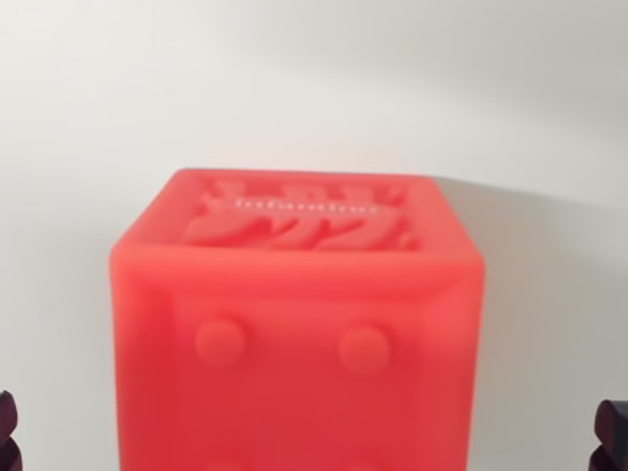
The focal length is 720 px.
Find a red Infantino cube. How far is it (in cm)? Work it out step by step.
Location: (297, 309)
Edges: (117, 364), (474, 372)
Span in the image = √((474 - 117)² + (372 - 364)²) = 357 px
Physical span ≈ 5.3 cm
Distance = focal length · physical span / span in the image = 720 · 5.3 / 357 = 10.7 cm
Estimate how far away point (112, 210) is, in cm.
15.1
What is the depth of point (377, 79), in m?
0.143
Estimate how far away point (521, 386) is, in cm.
16.3
